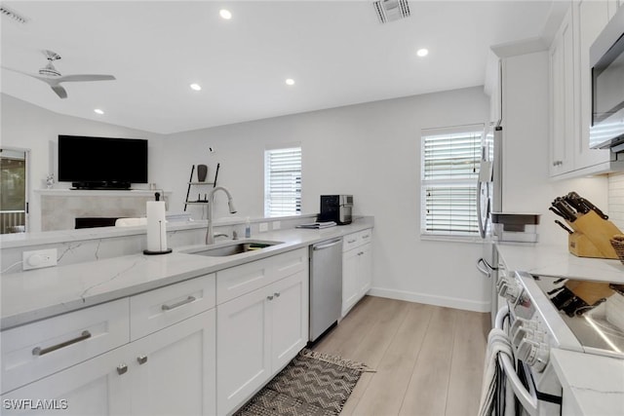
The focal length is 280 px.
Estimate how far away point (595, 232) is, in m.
1.643
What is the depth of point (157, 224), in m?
1.670
